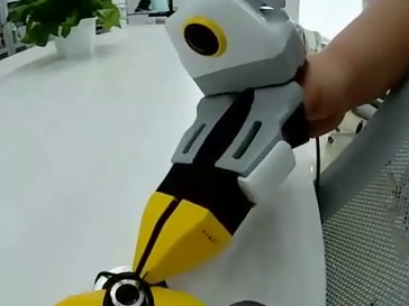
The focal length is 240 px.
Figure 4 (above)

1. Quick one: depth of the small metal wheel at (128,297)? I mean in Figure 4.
approximately 10.7cm
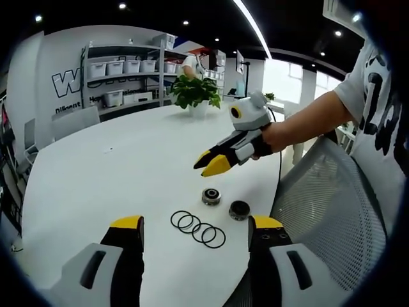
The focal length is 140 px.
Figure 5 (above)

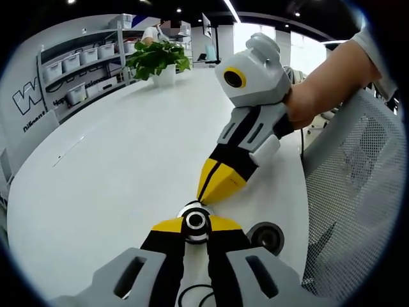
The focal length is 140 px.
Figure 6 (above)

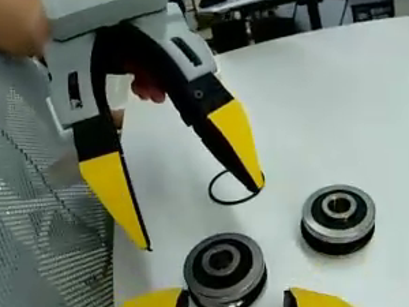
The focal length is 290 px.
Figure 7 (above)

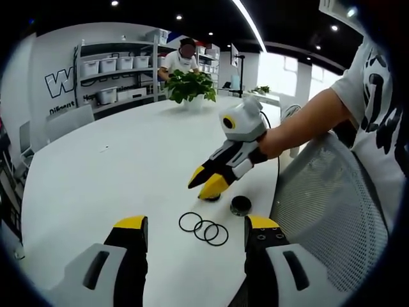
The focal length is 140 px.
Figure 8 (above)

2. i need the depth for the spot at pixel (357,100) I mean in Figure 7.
approximately 27.2cm
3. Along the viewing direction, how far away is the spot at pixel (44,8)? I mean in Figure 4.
approximately 48.4cm
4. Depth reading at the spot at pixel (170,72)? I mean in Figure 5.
approximately 243.9cm
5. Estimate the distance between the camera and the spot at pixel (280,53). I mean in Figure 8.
approximately 340.7cm
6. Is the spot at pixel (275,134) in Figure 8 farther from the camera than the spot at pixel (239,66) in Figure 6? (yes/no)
yes
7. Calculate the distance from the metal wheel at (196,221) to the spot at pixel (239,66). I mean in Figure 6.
approximately 16.0cm
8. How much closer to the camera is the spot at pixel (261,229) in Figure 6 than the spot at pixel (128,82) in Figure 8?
217.4cm
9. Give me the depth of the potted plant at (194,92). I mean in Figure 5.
approximately 83.4cm
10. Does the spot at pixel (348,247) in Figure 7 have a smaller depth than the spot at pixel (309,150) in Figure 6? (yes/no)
yes
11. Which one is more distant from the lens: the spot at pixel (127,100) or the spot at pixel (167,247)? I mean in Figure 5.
the spot at pixel (127,100)
